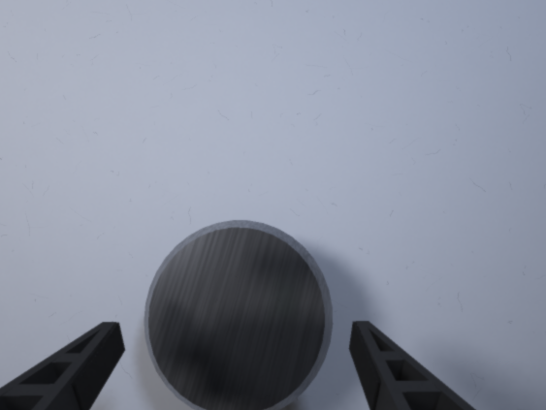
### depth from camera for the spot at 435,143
About 6.5 inches.

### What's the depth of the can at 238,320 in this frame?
About 4.6 inches.

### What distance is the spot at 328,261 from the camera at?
About 6.1 inches.

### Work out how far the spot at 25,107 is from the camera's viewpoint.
About 7.3 inches.

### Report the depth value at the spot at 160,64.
About 7.3 inches.

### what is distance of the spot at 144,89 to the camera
About 7.2 inches.

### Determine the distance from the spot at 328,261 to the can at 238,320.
About 2.4 inches.

